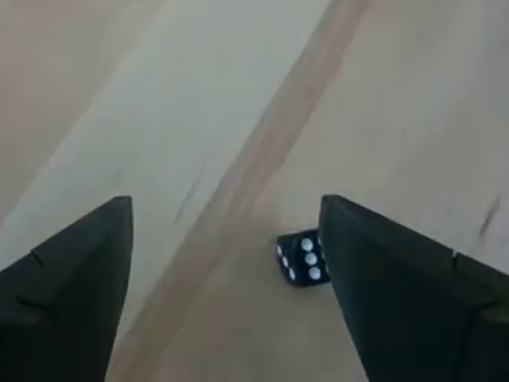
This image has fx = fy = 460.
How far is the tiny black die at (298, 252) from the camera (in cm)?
10.9
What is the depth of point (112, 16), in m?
0.137
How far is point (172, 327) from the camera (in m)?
0.119
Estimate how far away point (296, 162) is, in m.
0.133
